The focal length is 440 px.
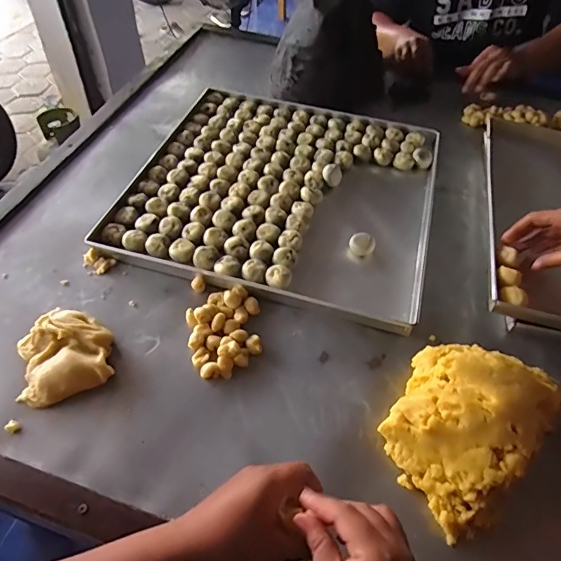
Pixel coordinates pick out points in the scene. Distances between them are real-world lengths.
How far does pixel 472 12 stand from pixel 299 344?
42.20 inches

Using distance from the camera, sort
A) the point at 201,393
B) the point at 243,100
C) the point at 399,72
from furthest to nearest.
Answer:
the point at 399,72
the point at 243,100
the point at 201,393

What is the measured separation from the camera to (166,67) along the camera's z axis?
3.470 ft

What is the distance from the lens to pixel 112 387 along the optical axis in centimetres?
55.6

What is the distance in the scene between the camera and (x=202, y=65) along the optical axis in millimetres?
1107

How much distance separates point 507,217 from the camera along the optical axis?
729mm

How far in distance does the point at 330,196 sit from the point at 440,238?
20.6 cm

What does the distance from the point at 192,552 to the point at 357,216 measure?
577 millimetres

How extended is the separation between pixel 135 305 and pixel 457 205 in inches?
22.99

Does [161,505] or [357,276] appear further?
[357,276]

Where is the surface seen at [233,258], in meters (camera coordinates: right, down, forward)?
(-0.072, -0.033, 0.672)

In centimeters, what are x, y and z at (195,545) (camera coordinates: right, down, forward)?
(-7.0, 21.7, 36.1)

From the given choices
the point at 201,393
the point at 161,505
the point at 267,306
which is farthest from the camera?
the point at 267,306

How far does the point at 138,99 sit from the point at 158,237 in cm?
45.1

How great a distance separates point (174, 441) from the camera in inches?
20.34

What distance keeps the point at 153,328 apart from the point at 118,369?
7.3 cm

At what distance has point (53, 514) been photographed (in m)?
0.450

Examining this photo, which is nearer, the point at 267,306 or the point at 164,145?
the point at 267,306

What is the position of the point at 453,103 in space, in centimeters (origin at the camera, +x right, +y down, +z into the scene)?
(39.3, -40.2, 100.0)

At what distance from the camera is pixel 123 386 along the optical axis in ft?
1.829

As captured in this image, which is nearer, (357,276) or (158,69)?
(357,276)

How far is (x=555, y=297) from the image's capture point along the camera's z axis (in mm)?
652

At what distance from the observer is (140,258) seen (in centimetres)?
67.7
